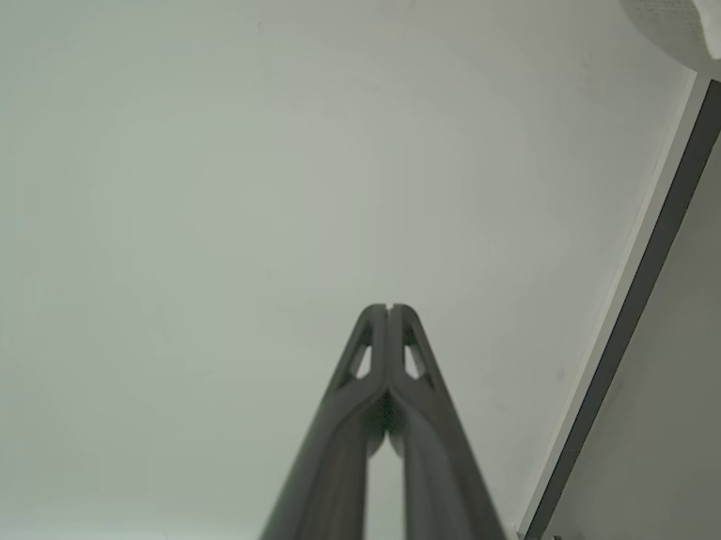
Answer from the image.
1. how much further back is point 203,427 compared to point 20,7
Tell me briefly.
It's 12.3 in farther away.
